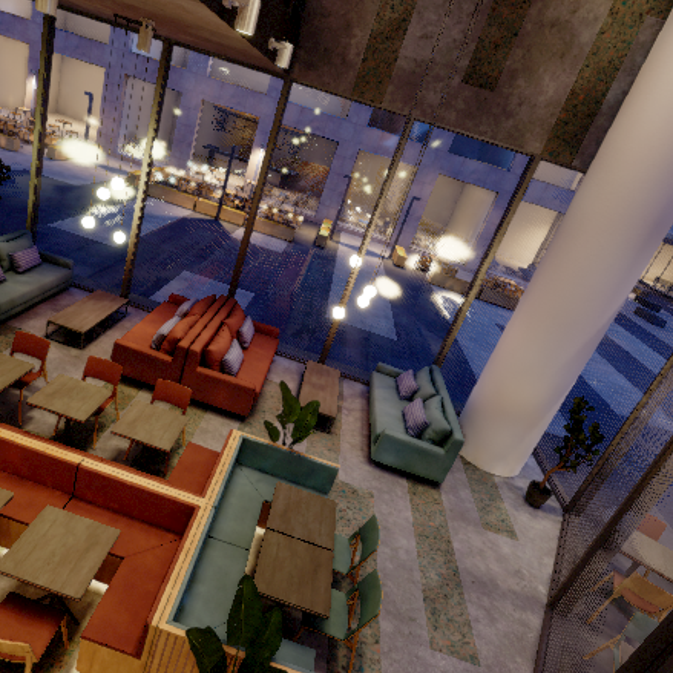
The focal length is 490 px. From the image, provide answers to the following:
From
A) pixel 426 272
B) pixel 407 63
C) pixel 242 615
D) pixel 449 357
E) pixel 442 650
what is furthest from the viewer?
pixel 426 272

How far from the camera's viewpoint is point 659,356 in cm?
2200

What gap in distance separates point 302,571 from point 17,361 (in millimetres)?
3865

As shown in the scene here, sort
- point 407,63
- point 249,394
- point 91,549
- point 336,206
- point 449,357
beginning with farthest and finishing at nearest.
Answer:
point 336,206
point 449,357
point 407,63
point 249,394
point 91,549

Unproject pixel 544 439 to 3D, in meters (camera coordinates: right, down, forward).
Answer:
(3.89, 1.95, 9.99)

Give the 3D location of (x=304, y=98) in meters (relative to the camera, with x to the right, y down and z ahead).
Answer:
(-2.15, -14.76, 30.20)

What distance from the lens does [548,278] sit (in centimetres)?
729

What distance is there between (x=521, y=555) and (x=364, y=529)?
2763 mm

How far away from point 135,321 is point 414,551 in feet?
19.5

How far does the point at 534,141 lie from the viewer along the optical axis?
25.6 feet

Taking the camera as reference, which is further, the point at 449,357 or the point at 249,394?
the point at 449,357

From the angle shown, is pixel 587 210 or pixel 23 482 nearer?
pixel 23 482

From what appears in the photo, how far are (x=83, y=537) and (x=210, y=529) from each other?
4.07 feet

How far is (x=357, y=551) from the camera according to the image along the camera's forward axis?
562 cm

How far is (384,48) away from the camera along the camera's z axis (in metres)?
7.34

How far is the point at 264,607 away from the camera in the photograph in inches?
179

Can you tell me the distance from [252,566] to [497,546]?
132 inches

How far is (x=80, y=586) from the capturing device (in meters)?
3.27

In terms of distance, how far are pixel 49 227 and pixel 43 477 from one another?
1050cm

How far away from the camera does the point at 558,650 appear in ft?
17.6

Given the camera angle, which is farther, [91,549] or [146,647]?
[91,549]

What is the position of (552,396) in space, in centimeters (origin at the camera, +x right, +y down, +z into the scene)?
(308, 86, 762)

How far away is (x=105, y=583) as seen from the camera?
161 inches
